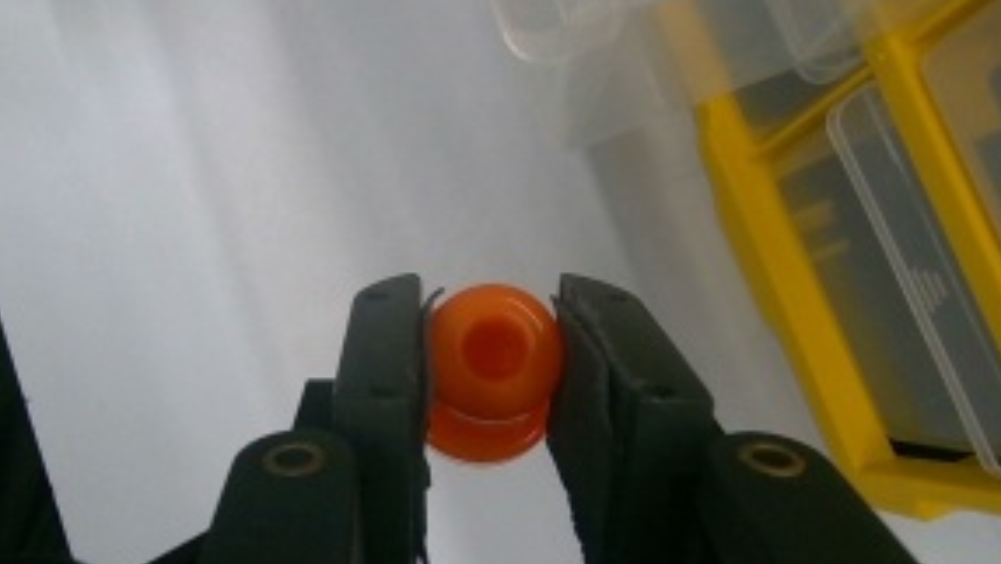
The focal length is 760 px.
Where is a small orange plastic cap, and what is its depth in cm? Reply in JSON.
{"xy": [495, 331], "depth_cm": 10.1}
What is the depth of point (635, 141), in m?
0.316
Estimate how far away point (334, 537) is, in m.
0.062
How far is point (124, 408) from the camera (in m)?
0.306
